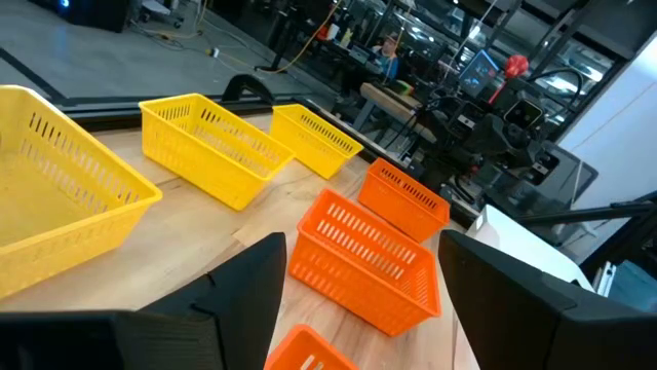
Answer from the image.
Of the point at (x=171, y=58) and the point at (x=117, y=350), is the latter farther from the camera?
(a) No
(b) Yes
(a) No

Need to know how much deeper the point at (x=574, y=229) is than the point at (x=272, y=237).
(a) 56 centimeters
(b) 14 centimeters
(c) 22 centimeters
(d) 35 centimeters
(a) 56 centimeters

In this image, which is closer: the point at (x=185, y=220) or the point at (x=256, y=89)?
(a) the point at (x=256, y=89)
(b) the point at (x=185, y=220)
(b) the point at (x=185, y=220)

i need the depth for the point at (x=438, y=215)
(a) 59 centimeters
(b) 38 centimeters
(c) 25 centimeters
(a) 59 centimeters

